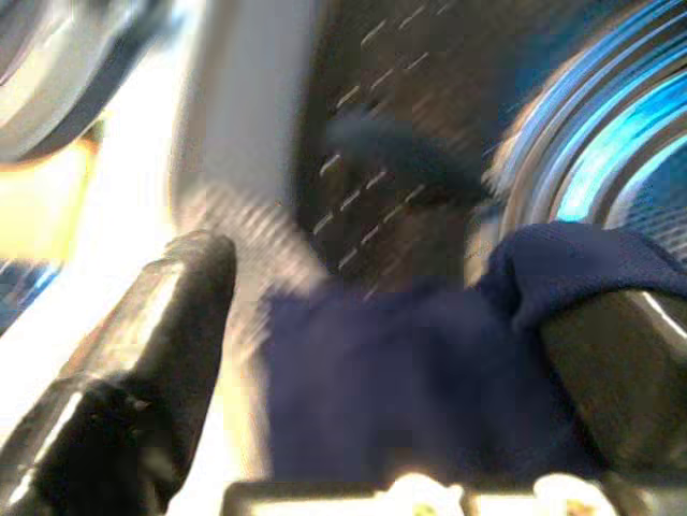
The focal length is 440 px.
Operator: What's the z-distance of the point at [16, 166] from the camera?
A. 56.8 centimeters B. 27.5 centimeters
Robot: B
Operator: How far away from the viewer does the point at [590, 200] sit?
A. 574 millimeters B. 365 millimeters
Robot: A
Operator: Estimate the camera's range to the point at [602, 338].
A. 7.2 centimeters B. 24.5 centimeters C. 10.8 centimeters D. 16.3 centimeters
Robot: A
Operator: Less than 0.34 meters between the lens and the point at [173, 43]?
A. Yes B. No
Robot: A
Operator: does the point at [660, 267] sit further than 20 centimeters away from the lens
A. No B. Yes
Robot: A
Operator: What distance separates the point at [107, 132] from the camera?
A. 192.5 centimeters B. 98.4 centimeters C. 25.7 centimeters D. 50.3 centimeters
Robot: C
